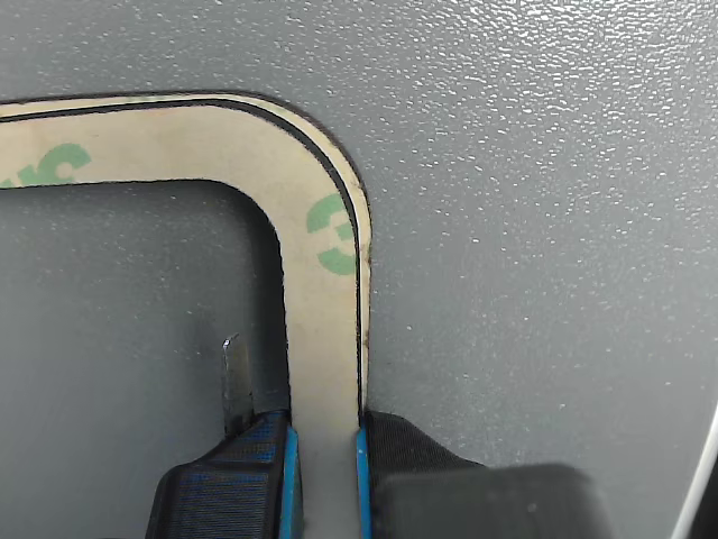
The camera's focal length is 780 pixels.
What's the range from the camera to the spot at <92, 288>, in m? From where the picture was taken, the spot at <92, 288> is about 0.130 m away.
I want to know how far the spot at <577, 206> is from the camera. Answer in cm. The spot at <577, 206> has a depth from the camera of 12.4 cm.
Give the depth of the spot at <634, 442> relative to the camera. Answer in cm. The distance from the camera to the spot at <634, 442> is 14.3 cm.
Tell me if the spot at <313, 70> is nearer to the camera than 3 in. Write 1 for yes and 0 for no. 0
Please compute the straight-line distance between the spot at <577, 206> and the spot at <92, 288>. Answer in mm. distance from the spot at <577, 206> to the spot at <92, 288> is roughly 85 mm
